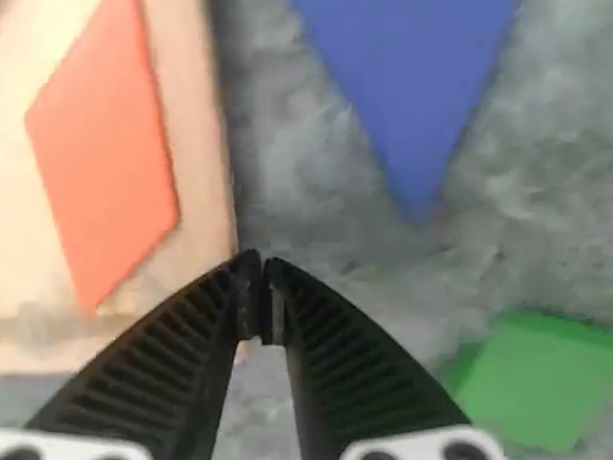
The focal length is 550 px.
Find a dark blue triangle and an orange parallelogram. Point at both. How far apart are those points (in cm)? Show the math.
Dark blue triangle: pixel (399, 28), depth ≈ 10.2 cm
Orange parallelogram: pixel (102, 153), depth ≈ 11.6 cm
Gap in the image plane ≈ 6.4 cm
Depth gap = 11.6 − 10.2 = 1.4 cm
Total distance = √(gap in the image plane² + depth gap²) = √(6.4² + 1.4²) = 6.6 cm
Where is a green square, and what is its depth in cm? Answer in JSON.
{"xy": [539, 380], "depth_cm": 13.5}
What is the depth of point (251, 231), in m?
0.127
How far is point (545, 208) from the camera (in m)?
0.122
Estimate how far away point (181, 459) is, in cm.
8.0
